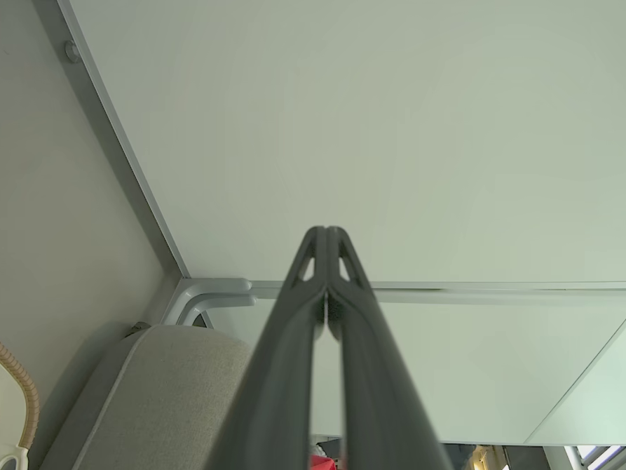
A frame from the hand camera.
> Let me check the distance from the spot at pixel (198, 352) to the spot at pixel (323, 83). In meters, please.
Around 0.506 m, point to point.
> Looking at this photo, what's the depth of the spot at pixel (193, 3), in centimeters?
It's roughly 47.3 cm from the lens.
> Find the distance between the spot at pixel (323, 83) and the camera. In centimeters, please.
Maybe 53.3 cm.
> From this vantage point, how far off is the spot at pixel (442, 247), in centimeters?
The camera is 74.7 cm from the spot at pixel (442, 247).
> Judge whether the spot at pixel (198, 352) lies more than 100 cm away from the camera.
no
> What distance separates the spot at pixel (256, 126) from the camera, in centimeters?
The spot at pixel (256, 126) sits about 59.5 cm away.
